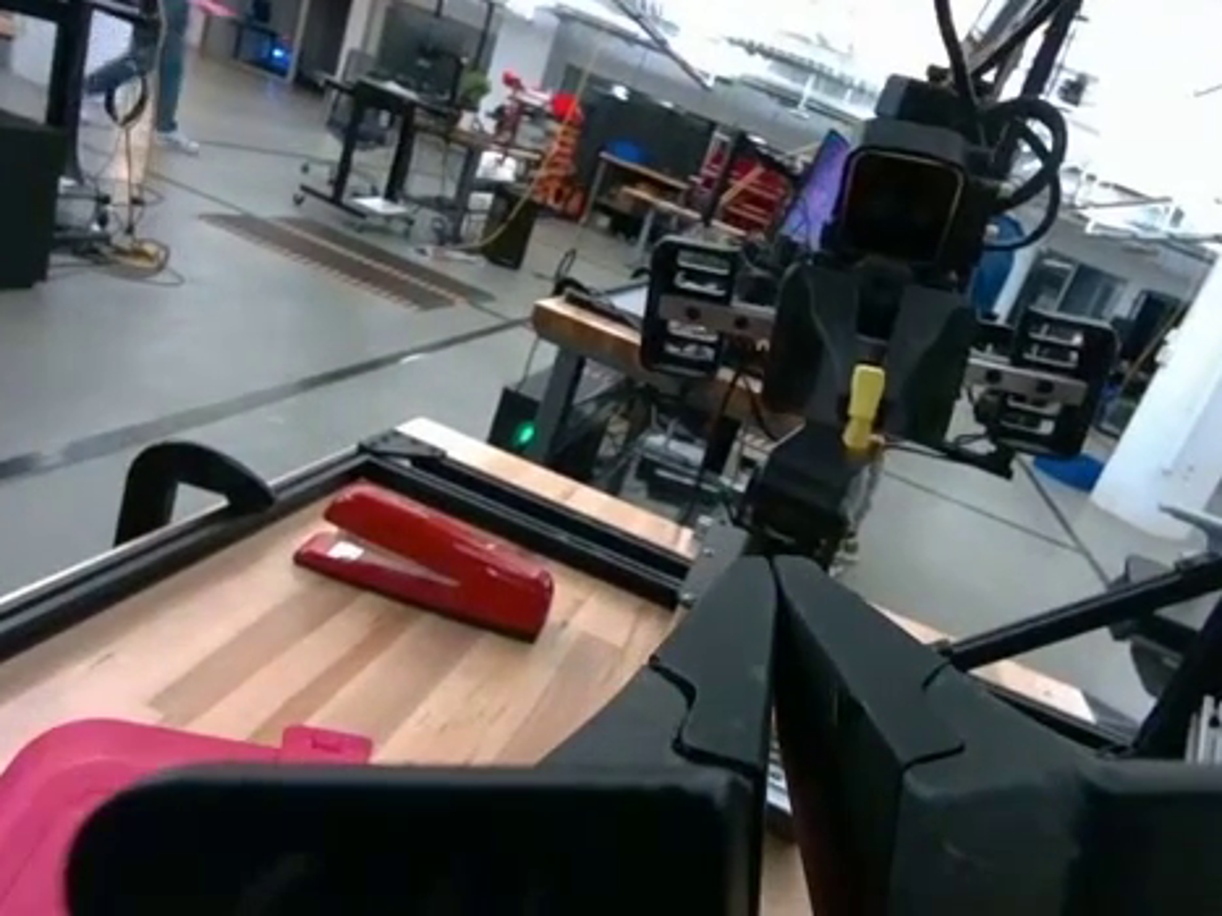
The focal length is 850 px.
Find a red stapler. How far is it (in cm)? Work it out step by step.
Pixel: (406, 550)
Opposite edges: (329, 523), (547, 604)
Span in pixels = √((547 − 329)² + (604 − 523)²) = 233 px
True span ≈ 16.4 cm
Distance from the camera = focal length × true span ÷ span in pixels = 850 × 16.4 ÷ 233 = 59.8 cm
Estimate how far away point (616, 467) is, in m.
2.792
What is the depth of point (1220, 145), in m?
4.785
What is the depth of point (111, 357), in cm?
276.2
